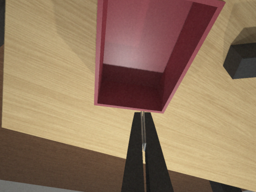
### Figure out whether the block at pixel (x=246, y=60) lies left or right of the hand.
right

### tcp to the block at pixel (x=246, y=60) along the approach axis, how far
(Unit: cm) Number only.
11.5

